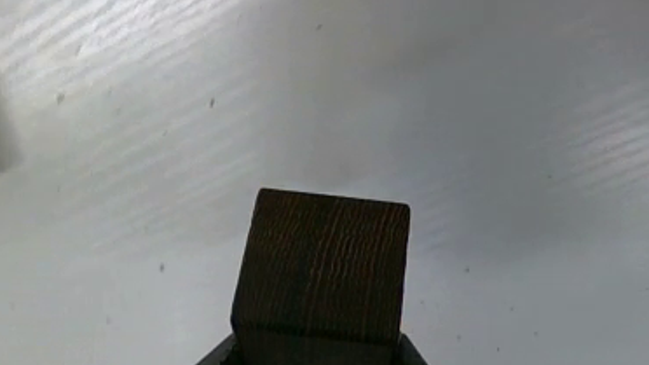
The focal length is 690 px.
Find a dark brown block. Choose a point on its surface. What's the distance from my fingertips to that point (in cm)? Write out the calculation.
Where the fingertips would meet: at (315, 345), depth: about 14.9 cm
Dark brown block: at (321, 287), depth: about 12.3 cm
Forward = object depth - fingertip depth = 12.3 - 14.9 = -2.6 cm
Right of the fingertips: about 0.2 cm
Down from the fingertips: about -1.3 cm
Straight-line distance = sqrt(forward^2 + right^2 + down^2) = sqrt((-2.6)^2 + 0.2^2 + (-1.3)^2) = 2.9 cm
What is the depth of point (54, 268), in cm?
22.5
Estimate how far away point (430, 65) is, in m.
0.200
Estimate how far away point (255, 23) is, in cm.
19.3
